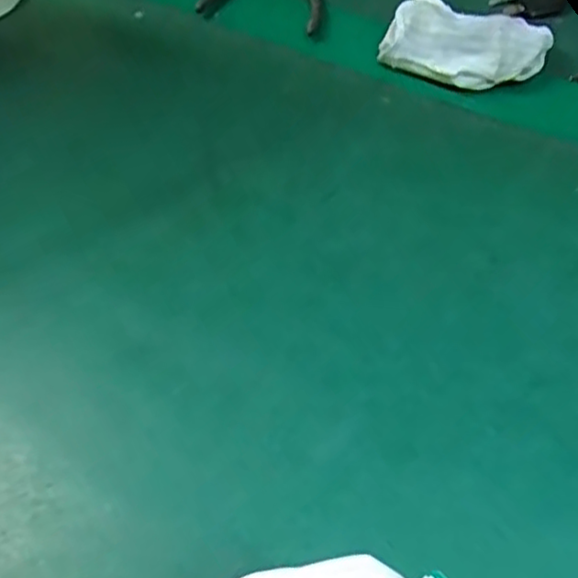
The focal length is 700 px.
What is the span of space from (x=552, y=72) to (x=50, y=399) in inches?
17.60

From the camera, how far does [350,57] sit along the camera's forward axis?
568 millimetres

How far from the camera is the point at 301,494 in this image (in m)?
0.356

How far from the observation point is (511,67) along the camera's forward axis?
1.759ft

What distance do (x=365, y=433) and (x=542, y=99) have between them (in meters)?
0.320

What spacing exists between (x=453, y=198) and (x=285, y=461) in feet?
0.723

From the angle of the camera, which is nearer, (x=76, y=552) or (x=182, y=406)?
(x=76, y=552)

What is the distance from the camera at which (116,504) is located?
0.357 metres

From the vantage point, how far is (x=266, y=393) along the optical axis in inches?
15.45

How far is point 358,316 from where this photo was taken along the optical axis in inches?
16.65

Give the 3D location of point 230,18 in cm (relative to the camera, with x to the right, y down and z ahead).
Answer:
(-5.1, -23.5, 60.8)

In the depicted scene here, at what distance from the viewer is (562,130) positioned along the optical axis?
1.698ft

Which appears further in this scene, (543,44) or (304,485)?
(543,44)

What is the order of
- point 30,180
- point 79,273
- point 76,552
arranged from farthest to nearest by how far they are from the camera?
point 30,180
point 79,273
point 76,552

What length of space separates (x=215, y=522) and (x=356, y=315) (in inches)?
5.74

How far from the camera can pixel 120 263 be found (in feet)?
1.502

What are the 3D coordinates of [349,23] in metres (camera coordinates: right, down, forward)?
(0.051, -0.227, 0.594)

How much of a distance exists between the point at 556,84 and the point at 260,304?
1.027 feet

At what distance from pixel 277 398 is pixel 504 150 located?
0.259m

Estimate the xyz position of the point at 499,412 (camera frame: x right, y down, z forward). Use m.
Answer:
(0.115, 0.068, 0.384)

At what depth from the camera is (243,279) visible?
434mm

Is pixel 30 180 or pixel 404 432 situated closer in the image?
pixel 404 432

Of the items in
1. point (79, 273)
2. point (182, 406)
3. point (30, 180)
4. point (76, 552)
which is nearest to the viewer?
point (76, 552)
